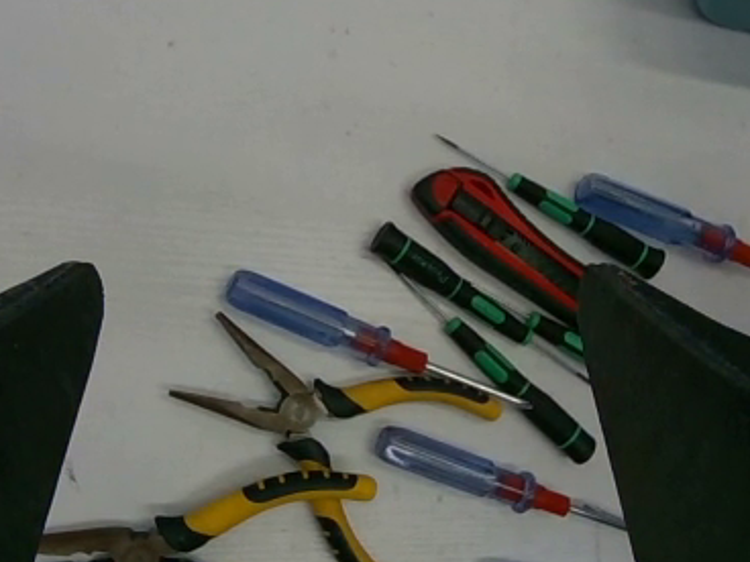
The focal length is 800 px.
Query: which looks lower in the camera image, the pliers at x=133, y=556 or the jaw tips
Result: the pliers at x=133, y=556
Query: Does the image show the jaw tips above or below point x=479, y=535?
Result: above
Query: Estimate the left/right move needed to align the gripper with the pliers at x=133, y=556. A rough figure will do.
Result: left: 4 inches
